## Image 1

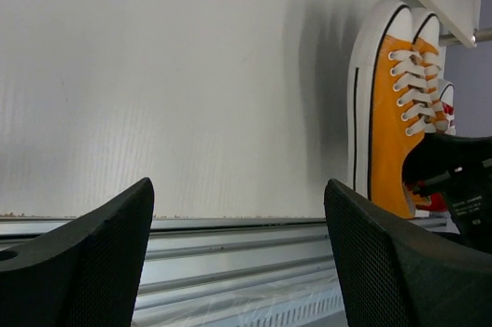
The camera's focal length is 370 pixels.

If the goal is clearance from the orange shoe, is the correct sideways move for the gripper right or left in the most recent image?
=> Left
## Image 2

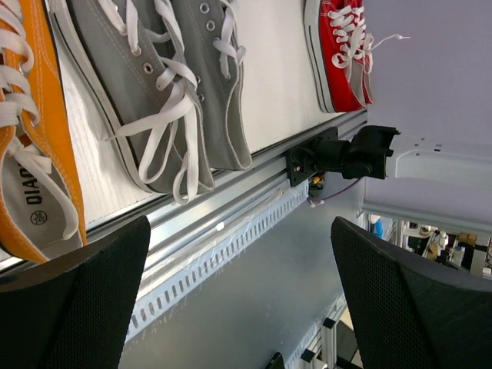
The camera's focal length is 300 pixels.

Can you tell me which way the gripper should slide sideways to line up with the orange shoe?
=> Left
